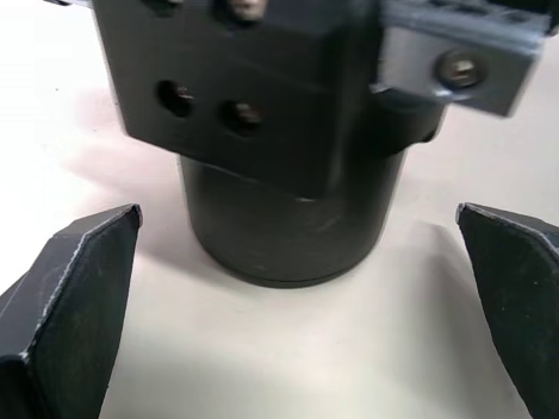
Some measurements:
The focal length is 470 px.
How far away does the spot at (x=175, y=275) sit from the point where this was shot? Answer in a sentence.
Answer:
The spot at (x=175, y=275) lies at roughly 104 mm from the camera.
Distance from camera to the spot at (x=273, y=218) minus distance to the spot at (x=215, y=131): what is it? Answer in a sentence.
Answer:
The difference in camera distance, the spot at (x=273, y=218) minus the spot at (x=215, y=131), is 21 mm.
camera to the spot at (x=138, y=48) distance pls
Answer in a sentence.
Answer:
The spot at (x=138, y=48) sits 61 mm from the camera.
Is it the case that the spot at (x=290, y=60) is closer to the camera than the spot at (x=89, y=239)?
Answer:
yes
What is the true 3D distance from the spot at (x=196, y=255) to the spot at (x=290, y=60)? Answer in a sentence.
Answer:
A straight line from the spot at (x=196, y=255) to the spot at (x=290, y=60) would be 63 mm long.
